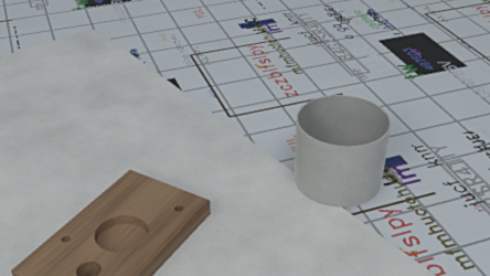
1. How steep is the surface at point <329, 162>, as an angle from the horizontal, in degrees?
89°
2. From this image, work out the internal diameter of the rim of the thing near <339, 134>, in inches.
2in
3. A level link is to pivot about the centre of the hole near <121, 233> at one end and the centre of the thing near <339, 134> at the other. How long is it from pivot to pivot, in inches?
6in
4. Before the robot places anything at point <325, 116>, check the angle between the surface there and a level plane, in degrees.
89°
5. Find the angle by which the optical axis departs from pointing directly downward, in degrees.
55°
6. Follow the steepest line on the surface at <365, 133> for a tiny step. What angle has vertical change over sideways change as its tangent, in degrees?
89°
